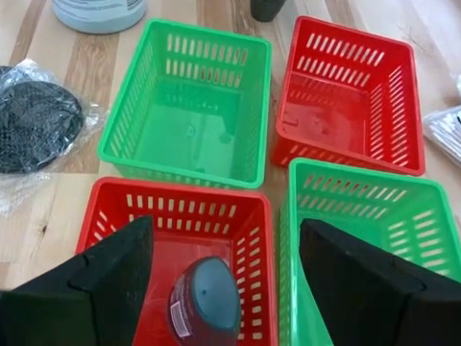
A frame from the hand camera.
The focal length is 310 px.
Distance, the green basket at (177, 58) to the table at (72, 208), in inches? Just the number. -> 7
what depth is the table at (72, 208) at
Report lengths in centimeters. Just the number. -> 25
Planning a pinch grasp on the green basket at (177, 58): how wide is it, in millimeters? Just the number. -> 116
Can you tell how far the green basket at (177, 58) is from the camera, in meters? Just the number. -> 0.30
